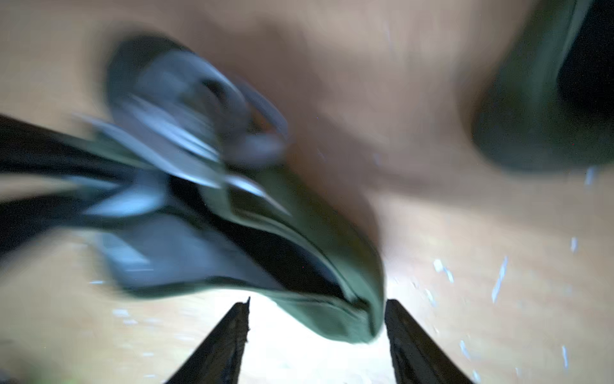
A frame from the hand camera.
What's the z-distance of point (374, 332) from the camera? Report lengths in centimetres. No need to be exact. 16
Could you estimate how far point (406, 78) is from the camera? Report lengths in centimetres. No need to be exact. 17
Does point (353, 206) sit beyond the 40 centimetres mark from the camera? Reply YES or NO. NO
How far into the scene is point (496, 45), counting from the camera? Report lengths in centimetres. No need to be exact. 15
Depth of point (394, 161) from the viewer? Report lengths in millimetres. 173
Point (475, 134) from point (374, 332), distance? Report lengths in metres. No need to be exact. 0.16
